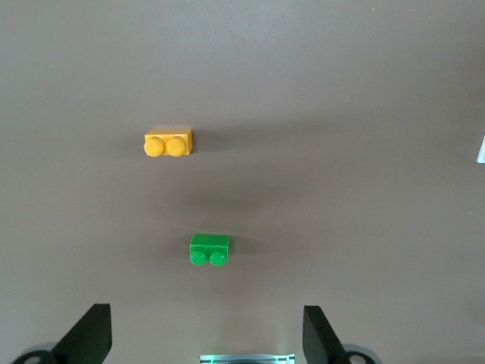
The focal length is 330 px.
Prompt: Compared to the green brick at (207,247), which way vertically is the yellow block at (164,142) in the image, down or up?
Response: up

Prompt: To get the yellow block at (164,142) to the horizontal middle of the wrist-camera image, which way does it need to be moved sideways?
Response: right

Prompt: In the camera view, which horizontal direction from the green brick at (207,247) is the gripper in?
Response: right

